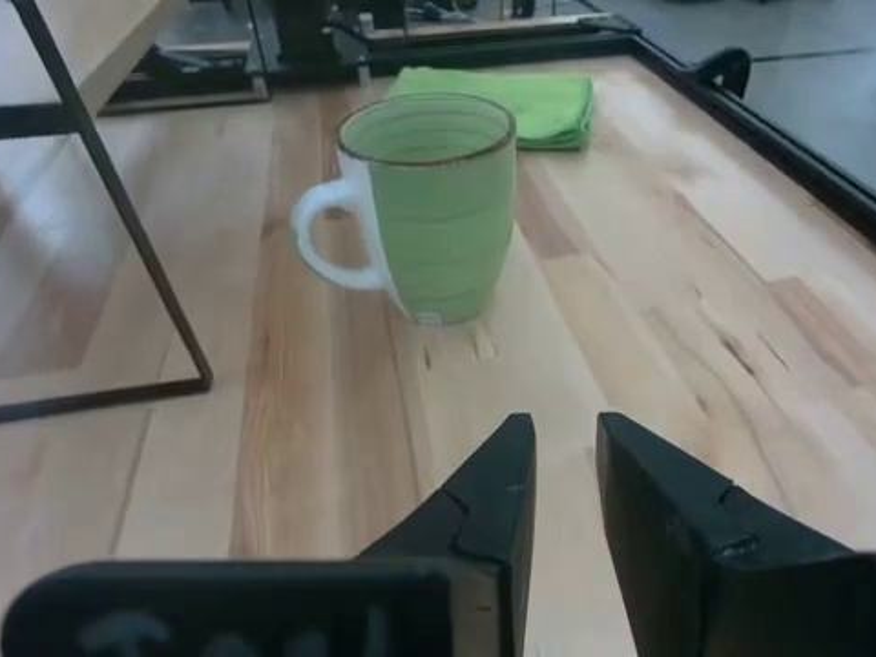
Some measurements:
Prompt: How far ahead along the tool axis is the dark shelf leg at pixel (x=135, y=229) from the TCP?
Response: 14.3 centimetres

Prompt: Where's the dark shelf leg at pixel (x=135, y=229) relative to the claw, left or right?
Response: Left

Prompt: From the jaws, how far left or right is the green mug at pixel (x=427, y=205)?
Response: Left 4.7 centimetres

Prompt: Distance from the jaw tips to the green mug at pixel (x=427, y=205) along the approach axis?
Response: 17.9 centimetres

